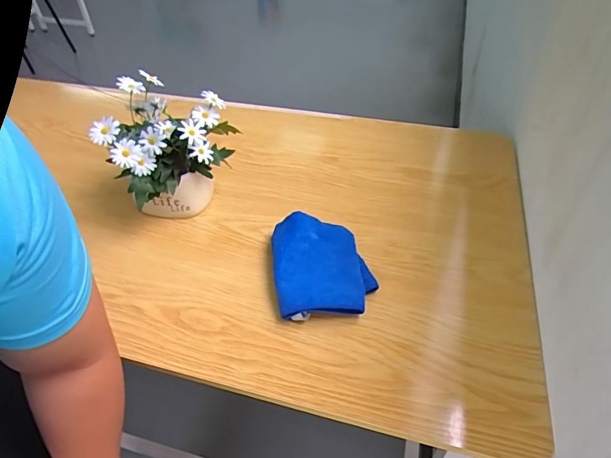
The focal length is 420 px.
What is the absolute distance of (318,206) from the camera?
646mm

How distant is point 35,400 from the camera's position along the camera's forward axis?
37.4 cm

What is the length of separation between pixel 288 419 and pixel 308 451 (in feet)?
0.29

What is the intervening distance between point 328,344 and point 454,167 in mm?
394

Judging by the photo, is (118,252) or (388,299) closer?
(388,299)

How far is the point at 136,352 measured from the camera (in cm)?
46.8

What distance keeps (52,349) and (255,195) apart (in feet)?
1.25

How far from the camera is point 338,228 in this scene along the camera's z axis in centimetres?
57.1

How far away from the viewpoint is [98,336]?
0.37 m

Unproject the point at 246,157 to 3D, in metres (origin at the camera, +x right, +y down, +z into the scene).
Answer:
(-0.104, -0.127, 0.743)

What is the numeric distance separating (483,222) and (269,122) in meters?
0.45

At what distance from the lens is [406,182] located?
0.68 m

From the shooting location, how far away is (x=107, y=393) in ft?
1.27

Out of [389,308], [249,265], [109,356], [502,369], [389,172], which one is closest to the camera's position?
[109,356]

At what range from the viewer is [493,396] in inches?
16.70

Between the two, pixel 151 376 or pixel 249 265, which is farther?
pixel 151 376

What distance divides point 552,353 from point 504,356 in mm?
49

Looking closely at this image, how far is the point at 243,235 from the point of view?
606 mm

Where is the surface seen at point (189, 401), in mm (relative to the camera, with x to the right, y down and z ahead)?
(-307, 457, 1116)

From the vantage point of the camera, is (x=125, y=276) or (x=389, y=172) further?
(x=389, y=172)

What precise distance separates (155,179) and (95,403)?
28.4 cm

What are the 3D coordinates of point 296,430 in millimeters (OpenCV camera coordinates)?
(-22, 501, 1050)

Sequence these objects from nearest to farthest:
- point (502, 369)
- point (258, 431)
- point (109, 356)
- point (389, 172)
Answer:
point (109, 356) < point (502, 369) < point (389, 172) < point (258, 431)
